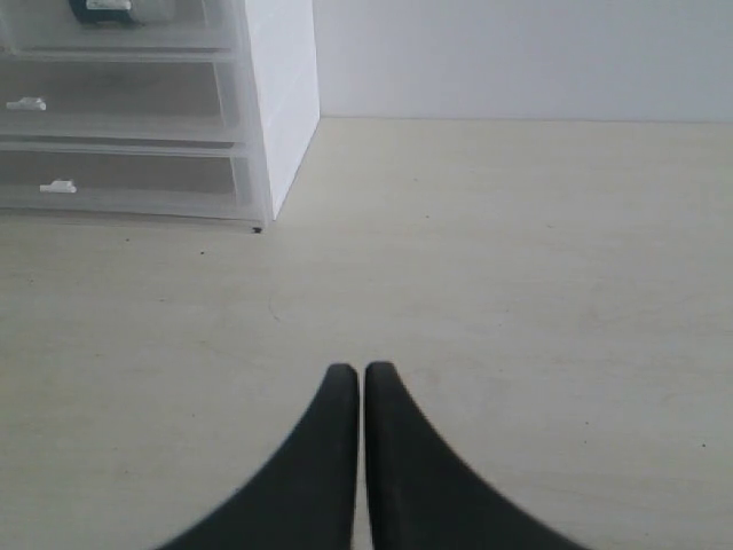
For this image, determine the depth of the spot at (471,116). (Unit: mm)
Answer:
663 millimeters
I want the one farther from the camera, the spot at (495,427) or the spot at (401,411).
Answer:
the spot at (495,427)
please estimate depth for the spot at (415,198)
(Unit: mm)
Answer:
524 millimeters
